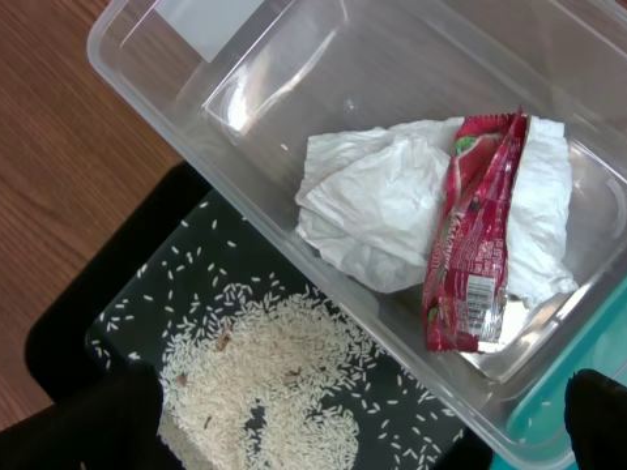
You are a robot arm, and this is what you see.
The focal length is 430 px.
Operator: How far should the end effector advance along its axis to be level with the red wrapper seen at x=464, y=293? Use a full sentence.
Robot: Moving straight along its axis, the tool tip reaches the level of the red wrapper seen at x=464, y=293 after 130 millimeters.
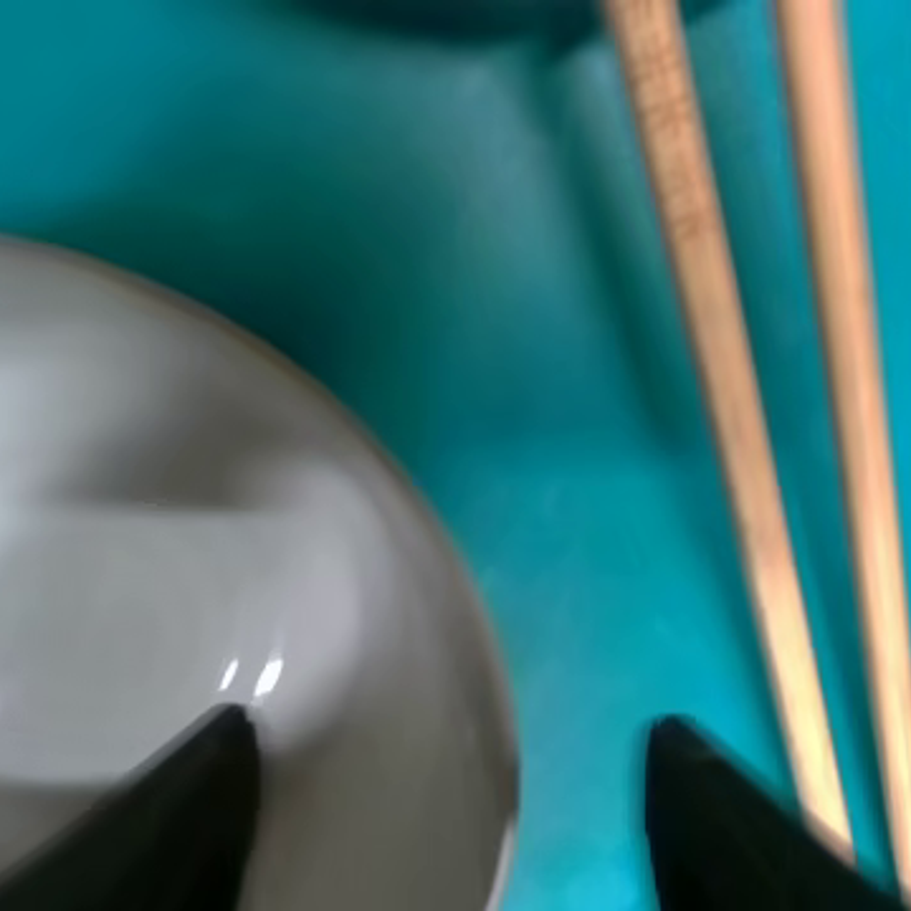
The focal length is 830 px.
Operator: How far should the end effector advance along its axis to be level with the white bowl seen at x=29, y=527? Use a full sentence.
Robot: Moving straight along its axis, the tool tip reaches the level of the white bowl seen at x=29, y=527 after 38 millimeters.
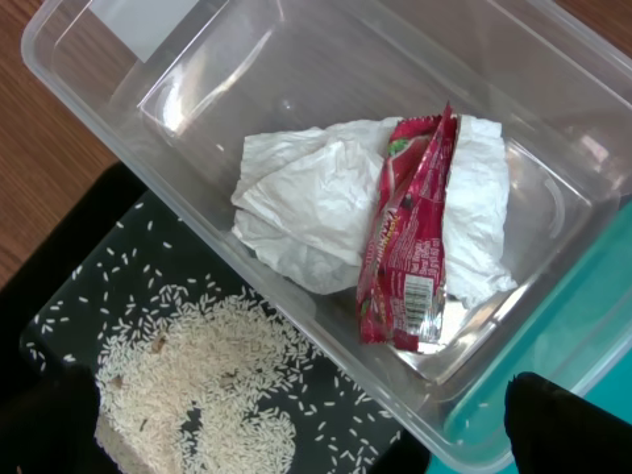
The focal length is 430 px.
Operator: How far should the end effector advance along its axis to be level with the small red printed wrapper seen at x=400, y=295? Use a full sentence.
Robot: Moving straight along its axis, the tool tip reaches the level of the small red printed wrapper seen at x=400, y=295 after 130 millimeters.
